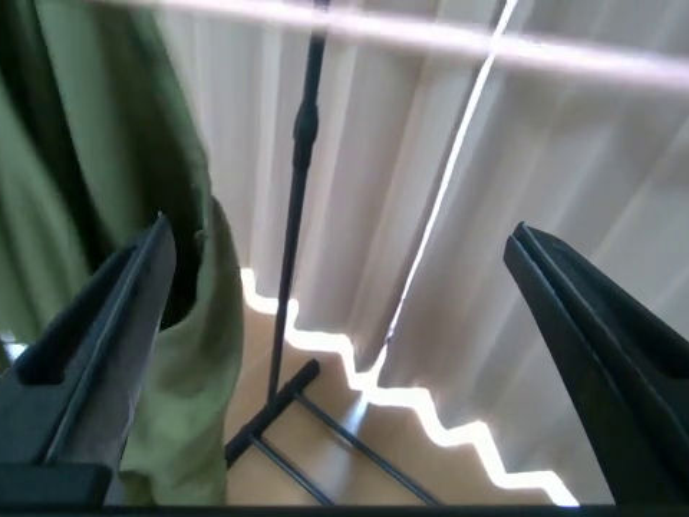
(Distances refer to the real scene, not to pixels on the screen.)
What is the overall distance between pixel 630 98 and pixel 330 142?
423mm

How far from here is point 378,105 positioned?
0.721 m

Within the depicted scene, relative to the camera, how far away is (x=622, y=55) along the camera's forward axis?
55.9cm

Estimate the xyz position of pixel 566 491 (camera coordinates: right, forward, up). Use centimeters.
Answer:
(48.9, 105.2, -51.6)

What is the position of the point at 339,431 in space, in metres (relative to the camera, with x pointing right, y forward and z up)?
(-0.014, 1.095, -0.409)

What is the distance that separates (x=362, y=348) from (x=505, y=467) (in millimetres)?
431

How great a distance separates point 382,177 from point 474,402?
1.833 feet

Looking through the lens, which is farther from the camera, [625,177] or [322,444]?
[322,444]

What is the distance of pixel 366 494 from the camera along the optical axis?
3.323 feet

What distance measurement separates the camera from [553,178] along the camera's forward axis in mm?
675

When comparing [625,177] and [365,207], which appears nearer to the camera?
[625,177]

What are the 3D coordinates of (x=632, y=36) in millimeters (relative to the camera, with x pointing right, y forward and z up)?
(325, 544, 252)

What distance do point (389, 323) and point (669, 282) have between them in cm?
51.0

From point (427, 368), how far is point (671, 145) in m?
0.641

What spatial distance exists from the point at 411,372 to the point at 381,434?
0.165 meters

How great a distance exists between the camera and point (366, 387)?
117.6 centimetres

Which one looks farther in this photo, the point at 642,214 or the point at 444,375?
the point at 444,375

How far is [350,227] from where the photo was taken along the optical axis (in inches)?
35.17

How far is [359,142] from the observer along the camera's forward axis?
76.6cm

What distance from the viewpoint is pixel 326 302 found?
1.063 metres

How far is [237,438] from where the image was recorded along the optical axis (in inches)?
41.37
